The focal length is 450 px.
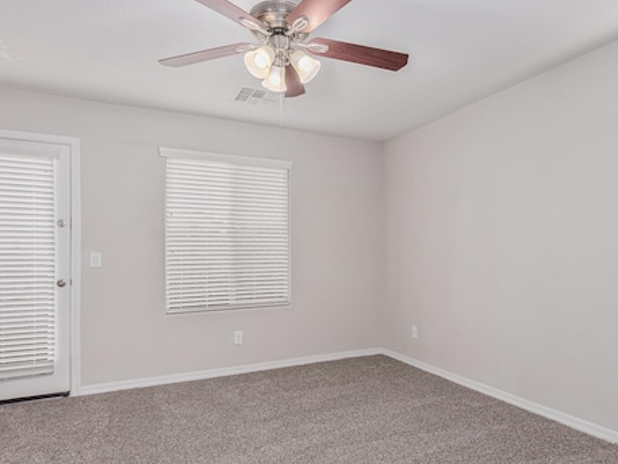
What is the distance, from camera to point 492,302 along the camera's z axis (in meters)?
3.62

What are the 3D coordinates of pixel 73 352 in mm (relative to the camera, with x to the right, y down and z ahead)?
(-1957, 1013, 3850)

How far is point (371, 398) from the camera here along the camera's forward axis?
3569 millimetres

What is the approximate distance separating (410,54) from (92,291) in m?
3.17

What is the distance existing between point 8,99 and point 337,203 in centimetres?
303

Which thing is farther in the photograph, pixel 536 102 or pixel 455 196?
pixel 455 196

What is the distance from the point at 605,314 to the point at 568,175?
97 cm

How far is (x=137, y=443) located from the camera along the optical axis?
2848mm

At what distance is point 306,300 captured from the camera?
4783 mm

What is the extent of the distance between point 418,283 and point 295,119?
206cm

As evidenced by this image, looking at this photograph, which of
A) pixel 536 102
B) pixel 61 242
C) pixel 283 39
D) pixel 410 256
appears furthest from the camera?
pixel 410 256

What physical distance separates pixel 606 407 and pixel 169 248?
3.65m

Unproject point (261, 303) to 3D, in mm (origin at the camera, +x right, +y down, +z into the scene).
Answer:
(-472, 733, 4568)

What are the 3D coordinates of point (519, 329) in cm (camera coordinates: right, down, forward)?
(165, 76, 336)

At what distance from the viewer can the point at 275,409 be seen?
11.1 ft

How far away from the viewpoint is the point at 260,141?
465cm

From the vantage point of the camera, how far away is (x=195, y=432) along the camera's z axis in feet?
9.81

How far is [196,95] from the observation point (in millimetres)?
3808

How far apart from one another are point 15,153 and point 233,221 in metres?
1.81

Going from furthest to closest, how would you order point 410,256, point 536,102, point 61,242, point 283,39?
1. point 410,256
2. point 61,242
3. point 536,102
4. point 283,39

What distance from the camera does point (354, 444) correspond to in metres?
2.72

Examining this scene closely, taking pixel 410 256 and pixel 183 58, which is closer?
pixel 183 58

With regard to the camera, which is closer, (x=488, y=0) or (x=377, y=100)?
(x=488, y=0)
